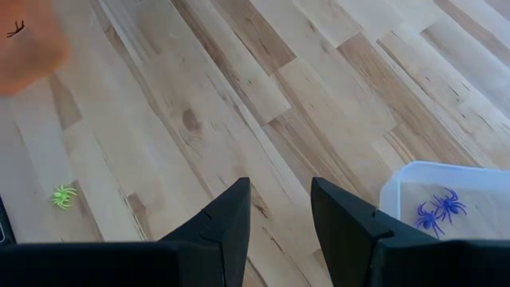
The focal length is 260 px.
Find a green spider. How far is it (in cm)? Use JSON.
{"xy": [64, 192], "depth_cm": 31.2}
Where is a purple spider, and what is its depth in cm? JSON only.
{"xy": [425, 222], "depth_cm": 25.8}
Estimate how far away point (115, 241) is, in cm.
29.1
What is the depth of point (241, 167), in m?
0.30
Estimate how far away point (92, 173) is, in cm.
31.4
